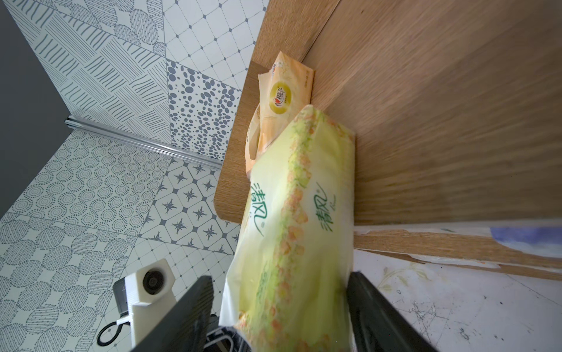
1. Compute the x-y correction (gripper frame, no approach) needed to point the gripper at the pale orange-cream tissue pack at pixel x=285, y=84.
Right: 0.7 cm, up: 7.1 cm.
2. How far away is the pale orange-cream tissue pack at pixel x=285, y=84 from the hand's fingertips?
19.2 cm.
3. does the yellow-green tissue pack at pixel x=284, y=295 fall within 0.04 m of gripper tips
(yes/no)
Yes.
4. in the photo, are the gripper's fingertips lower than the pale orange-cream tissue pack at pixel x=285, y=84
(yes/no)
Yes.
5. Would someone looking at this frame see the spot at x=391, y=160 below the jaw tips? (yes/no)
No.
